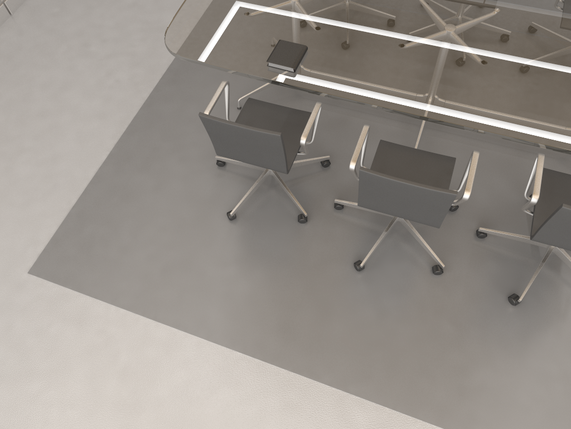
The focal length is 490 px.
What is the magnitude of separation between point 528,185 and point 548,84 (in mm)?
508

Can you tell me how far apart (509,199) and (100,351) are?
8.12ft

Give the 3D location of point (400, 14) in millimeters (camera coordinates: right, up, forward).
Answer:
(641, 1118, 2766)

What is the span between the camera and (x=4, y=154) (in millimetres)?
3344

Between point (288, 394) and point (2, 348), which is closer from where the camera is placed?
point (288, 394)

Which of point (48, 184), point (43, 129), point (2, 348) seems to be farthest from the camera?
point (43, 129)

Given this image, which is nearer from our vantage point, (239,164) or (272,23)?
(272,23)

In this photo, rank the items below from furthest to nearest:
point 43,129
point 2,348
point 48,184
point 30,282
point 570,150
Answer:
1. point 43,129
2. point 48,184
3. point 30,282
4. point 2,348
5. point 570,150

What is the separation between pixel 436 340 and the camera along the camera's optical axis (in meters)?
2.54

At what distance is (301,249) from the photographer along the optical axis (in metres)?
2.85

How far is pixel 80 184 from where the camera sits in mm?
3183

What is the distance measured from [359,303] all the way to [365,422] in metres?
0.59

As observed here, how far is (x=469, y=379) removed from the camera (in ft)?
8.00

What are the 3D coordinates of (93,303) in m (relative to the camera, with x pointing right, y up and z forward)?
(-1.07, -0.50, 2.75)

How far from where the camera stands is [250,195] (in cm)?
297

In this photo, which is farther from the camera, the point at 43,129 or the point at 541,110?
the point at 43,129

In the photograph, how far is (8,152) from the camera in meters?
3.35

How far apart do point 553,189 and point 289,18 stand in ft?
5.51

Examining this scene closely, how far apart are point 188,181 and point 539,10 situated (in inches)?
88.6

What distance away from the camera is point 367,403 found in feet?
7.90

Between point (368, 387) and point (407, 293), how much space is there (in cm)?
55

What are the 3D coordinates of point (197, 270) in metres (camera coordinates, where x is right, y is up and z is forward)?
(-0.50, -0.32, 2.82)

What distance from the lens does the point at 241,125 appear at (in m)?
2.31
